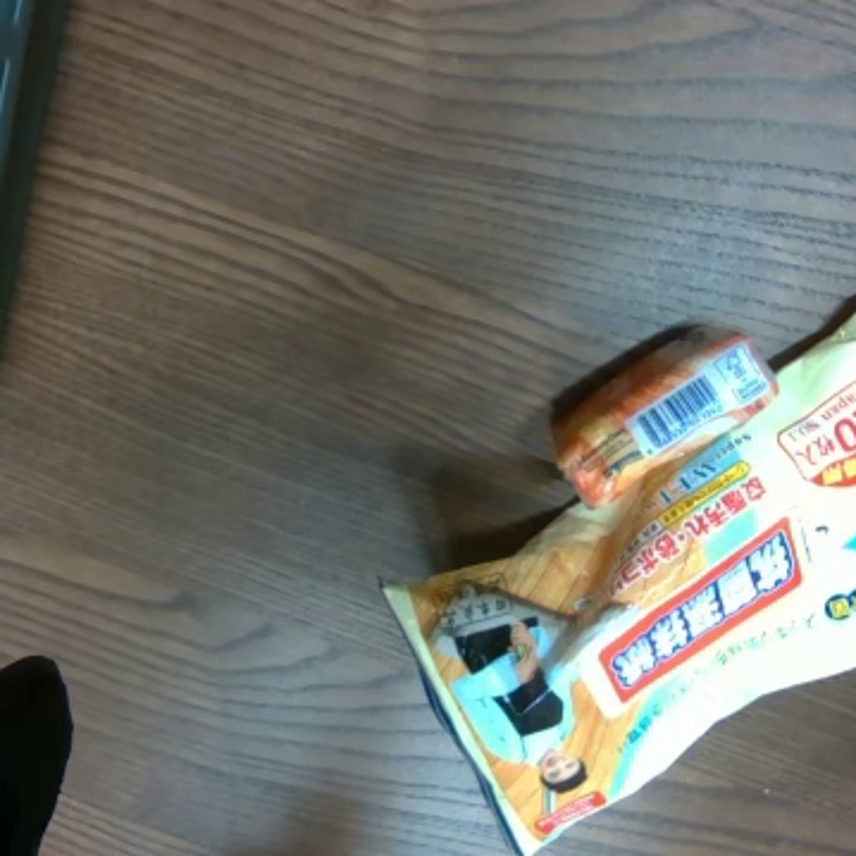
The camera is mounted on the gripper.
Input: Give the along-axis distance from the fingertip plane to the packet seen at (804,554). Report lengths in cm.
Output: The packet seen at (804,554): 16.7 centimeters.
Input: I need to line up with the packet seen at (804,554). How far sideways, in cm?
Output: Estimate: 12.8 centimeters right.
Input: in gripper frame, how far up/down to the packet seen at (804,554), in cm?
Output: The gripper should go 9.6 centimeters down.
